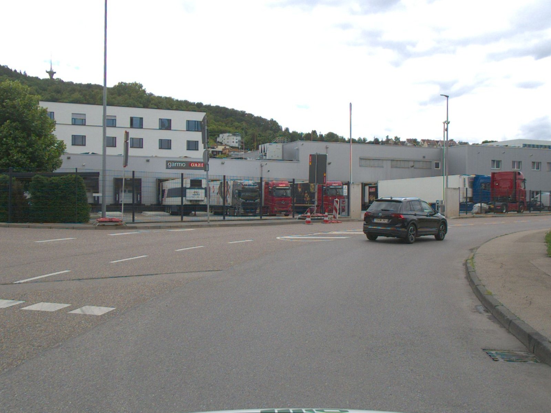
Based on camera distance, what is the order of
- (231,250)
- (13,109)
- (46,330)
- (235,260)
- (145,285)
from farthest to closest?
(13,109) → (231,250) → (235,260) → (145,285) → (46,330)

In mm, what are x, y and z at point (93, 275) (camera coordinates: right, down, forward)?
(-3374, 1221, 10289)

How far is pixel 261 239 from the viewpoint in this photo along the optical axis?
768 inches

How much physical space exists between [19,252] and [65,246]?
1.39m

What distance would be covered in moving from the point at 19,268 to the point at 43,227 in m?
10.2

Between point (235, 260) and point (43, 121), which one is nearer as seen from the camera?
point (235, 260)

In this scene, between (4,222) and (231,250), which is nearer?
(231,250)

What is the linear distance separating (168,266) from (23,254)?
403 centimetres

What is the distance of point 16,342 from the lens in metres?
5.74

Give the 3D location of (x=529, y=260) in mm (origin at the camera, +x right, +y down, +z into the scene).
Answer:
(6264, 1277, 13718)

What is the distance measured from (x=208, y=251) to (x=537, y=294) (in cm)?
847

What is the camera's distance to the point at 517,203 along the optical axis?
52733 mm

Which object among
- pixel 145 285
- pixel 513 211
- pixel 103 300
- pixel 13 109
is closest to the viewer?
pixel 103 300

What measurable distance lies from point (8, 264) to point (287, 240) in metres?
10.0

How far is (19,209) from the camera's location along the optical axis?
21.8 meters

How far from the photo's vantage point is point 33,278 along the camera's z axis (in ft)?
31.9

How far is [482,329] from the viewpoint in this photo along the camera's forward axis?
7279 millimetres

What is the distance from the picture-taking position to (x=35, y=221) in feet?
72.0

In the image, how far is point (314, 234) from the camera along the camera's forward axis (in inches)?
886

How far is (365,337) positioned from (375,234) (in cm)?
1437

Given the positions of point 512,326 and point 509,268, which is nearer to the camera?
point 512,326

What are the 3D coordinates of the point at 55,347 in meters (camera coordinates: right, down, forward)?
(-2.23, 1.37, 5.66)

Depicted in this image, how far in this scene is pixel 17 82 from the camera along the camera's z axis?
37607mm
